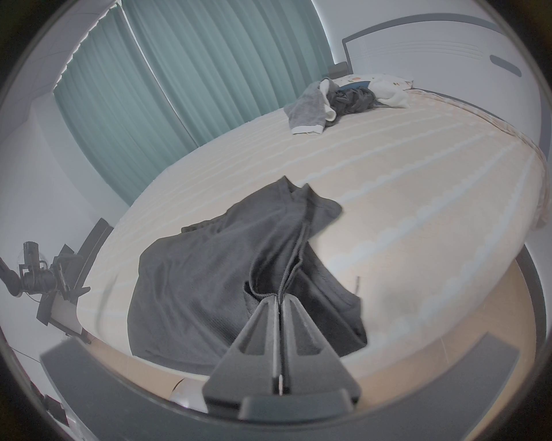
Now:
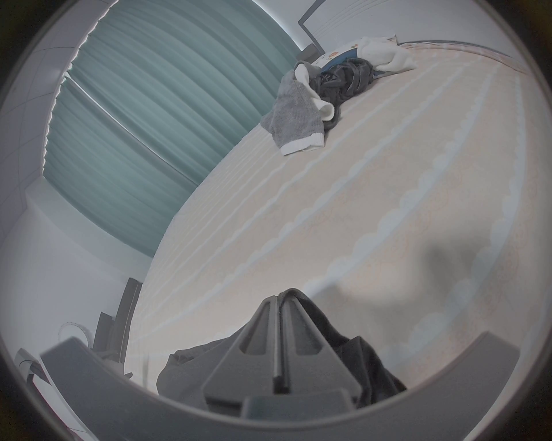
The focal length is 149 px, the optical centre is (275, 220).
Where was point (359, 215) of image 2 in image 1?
[328, 160]
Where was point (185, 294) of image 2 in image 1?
[188, 205]
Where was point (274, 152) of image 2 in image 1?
[286, 130]
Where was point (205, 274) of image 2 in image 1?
[215, 189]
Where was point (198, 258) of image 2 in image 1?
[207, 183]
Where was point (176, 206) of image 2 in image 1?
[170, 161]
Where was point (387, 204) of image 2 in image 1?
[343, 158]
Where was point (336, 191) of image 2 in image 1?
[320, 152]
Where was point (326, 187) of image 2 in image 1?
[315, 150]
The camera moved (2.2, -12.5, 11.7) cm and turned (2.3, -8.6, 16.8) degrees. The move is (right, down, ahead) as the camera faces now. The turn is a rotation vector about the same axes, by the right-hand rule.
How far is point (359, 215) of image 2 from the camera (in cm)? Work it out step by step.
In image 1: (328, 160)
Lens distortion: too large to triangulate
Depth by eye ≈ 12.7 cm
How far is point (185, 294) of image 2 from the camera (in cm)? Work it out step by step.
In image 1: (188, 205)
Lens distortion: too large to triangulate
Depth by eye ≈ 27.0 cm
